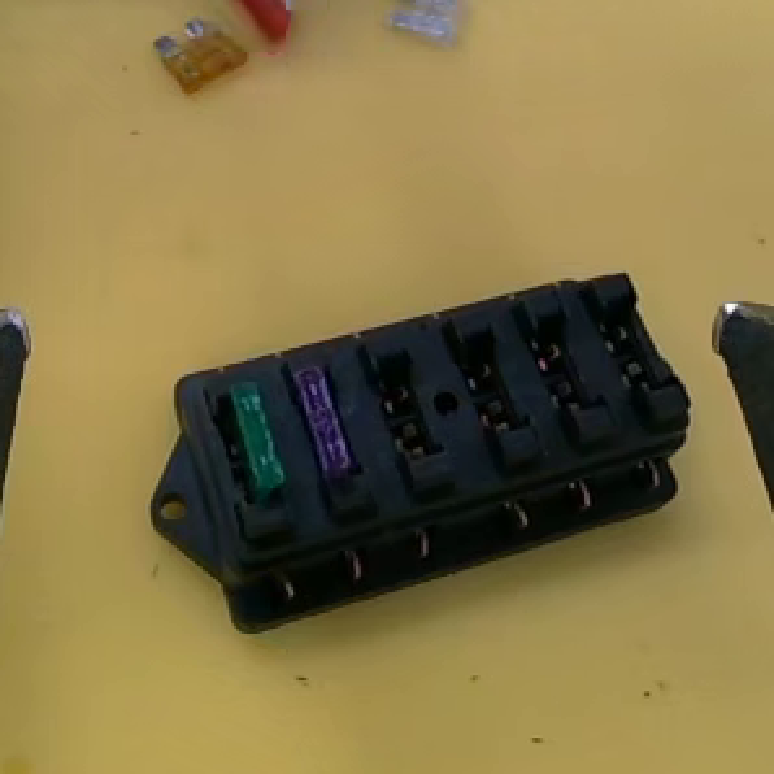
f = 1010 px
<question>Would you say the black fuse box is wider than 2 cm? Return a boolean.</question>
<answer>true</answer>
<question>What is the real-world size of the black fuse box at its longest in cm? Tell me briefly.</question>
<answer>10.2 cm.</answer>
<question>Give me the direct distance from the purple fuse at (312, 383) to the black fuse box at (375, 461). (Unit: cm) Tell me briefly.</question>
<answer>Roughly 1.9 cm.</answer>
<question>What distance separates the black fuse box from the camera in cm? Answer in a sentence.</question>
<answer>The depth is 18.1 cm.</answer>
